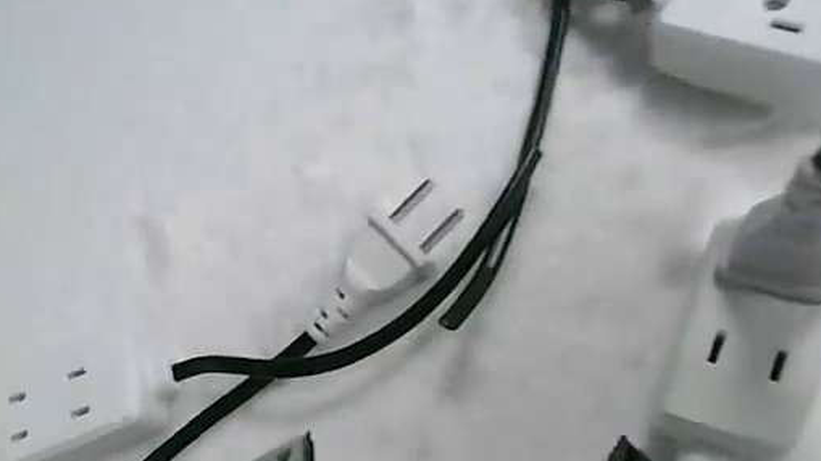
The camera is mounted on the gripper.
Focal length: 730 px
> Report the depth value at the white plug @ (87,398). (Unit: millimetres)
I'd say 206 mm.
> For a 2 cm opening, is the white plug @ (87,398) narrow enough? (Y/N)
N
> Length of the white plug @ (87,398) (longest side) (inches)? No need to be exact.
Roughly 2 in at its longest.
